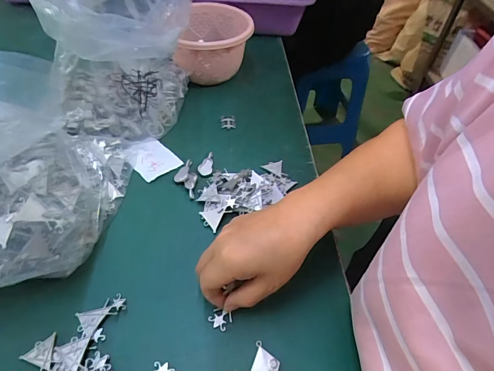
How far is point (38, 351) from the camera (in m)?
0.286
